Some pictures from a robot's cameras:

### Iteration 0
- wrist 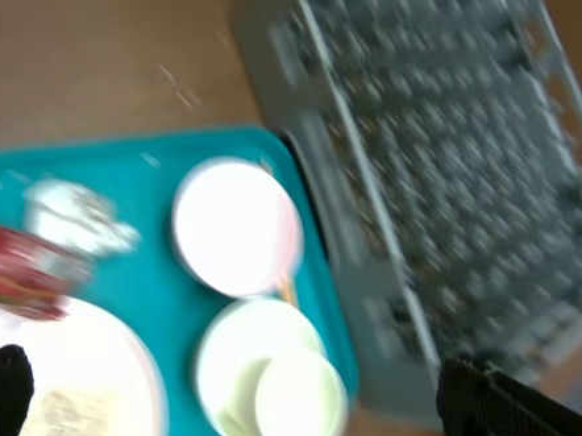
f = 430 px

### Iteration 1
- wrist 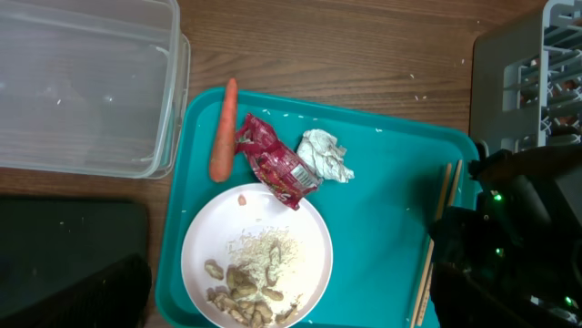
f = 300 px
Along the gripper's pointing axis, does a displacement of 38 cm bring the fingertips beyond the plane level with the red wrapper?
Yes.
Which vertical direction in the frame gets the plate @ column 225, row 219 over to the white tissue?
Up.
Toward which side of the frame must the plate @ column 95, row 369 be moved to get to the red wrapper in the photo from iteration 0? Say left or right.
Left.
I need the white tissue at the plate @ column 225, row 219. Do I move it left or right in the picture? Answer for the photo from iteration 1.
Left.
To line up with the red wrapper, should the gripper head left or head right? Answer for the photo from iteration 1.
Left.
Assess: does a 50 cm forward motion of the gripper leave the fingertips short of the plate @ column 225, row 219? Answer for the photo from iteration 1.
No.
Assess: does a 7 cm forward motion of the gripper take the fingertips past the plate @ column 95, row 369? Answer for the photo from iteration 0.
No.
